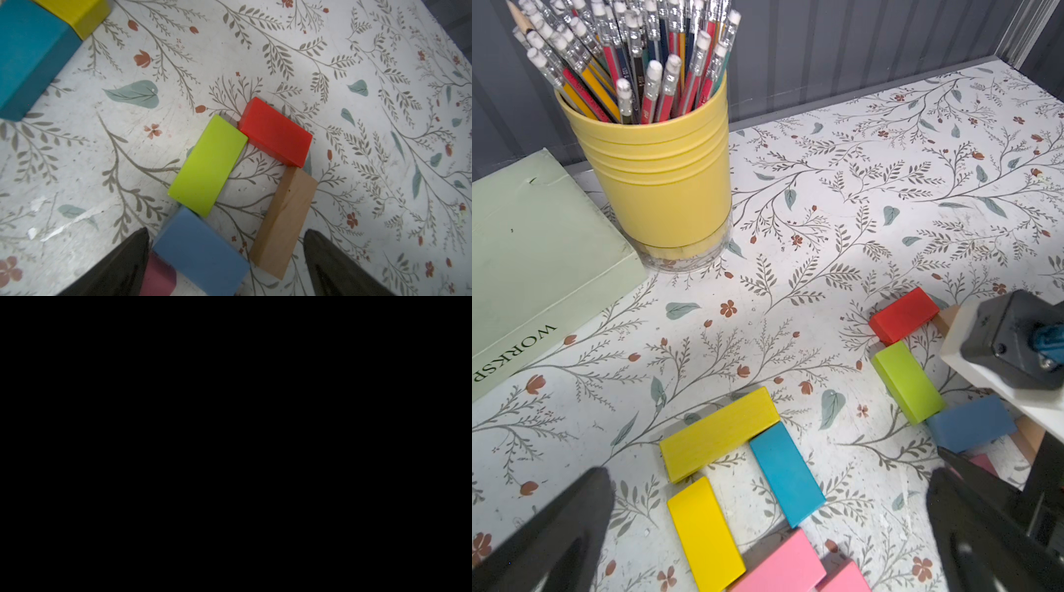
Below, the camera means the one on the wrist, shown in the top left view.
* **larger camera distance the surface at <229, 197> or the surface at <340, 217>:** the surface at <340, 217>
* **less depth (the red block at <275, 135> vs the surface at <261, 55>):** the red block at <275, 135>
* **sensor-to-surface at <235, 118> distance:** 5.4 inches
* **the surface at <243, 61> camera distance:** 5.7 inches
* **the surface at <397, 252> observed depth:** 7.0 inches
